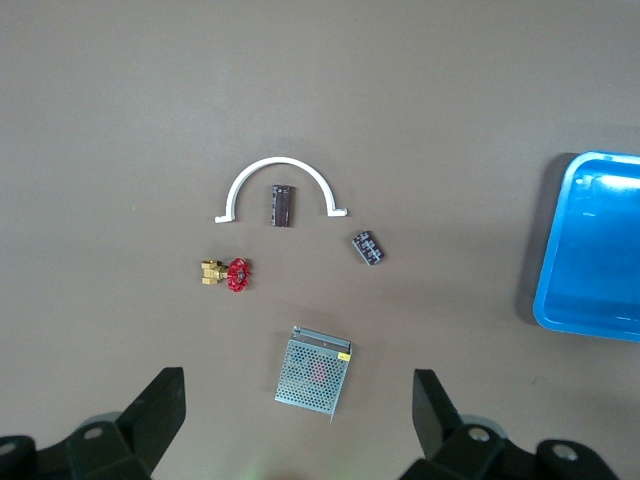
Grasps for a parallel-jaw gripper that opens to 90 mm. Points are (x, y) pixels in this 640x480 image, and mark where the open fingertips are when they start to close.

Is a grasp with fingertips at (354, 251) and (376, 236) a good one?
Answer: Yes

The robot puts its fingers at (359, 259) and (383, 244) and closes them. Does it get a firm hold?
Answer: Yes

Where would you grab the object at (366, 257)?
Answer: [[354, 255], [380, 238]]

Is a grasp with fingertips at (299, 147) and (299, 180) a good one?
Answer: Yes

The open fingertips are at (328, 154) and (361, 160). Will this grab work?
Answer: No

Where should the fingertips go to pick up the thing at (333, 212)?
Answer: [[276, 150], [277, 170]]

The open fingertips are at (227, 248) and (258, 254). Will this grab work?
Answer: No

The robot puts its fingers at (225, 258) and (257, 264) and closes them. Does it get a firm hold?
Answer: Yes

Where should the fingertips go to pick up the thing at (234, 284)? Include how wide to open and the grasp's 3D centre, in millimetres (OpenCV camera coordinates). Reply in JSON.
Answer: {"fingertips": [[228, 249], [250, 296]], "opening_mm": 83, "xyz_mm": [-132, 46, 613]}

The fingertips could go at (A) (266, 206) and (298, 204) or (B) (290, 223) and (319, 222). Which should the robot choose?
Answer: A

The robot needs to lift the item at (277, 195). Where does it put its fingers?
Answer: [[268, 204], [296, 206]]

